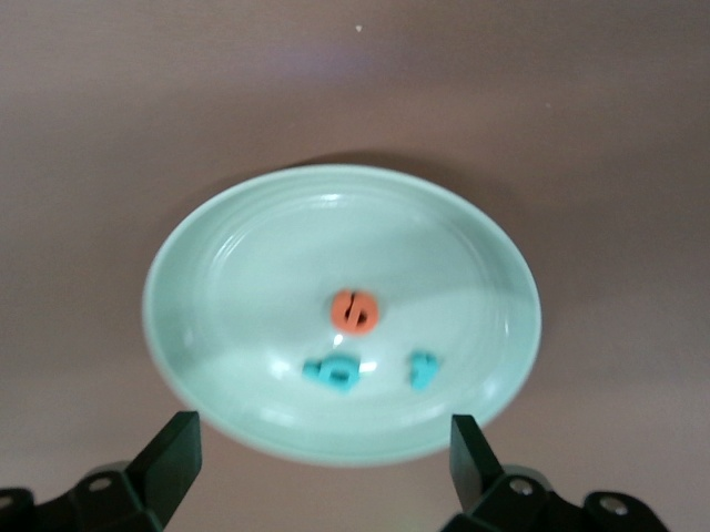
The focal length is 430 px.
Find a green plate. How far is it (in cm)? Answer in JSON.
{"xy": [250, 343], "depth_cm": 24.9}
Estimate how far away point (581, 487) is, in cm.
32.6
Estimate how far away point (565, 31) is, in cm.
16.0
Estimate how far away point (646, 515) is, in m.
0.093
